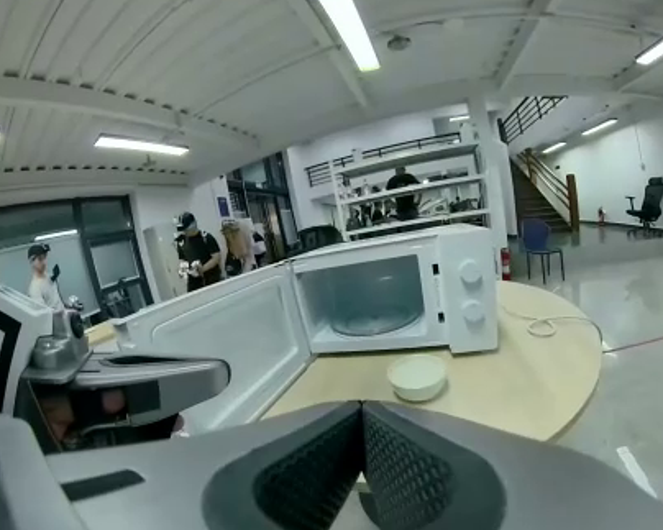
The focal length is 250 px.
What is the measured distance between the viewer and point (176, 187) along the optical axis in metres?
4.603

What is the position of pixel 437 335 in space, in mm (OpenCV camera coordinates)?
(225, 152, 490)

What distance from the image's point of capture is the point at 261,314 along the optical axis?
1.621 ft

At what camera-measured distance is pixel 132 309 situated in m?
3.896

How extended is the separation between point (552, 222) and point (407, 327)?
5378 mm

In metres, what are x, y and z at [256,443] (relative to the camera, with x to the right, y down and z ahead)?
(-0.024, 0.054, 0.065)

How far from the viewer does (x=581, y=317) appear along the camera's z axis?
0.429m

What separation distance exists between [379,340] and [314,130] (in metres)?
4.003

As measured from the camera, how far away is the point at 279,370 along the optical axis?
1.632 ft

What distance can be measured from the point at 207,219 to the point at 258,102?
303.5 cm

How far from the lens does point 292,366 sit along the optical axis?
0.536 m

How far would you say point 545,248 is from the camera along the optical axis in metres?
2.531

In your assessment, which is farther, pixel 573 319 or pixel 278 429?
pixel 573 319

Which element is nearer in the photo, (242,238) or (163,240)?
(163,240)

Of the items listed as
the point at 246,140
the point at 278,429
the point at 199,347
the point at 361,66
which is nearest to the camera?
the point at 278,429

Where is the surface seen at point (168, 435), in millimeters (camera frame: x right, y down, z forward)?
(-132, 129, 155)

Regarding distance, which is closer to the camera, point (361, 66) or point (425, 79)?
point (361, 66)

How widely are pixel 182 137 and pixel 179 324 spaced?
3.957 metres

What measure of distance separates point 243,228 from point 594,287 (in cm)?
613.0

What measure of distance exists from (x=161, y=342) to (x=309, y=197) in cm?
547.6

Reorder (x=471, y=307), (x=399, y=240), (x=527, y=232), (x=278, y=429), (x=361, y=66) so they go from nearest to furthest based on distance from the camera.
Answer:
(x=278, y=429), (x=471, y=307), (x=399, y=240), (x=361, y=66), (x=527, y=232)

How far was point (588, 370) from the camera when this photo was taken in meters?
0.280

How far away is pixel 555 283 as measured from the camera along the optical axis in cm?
230.7
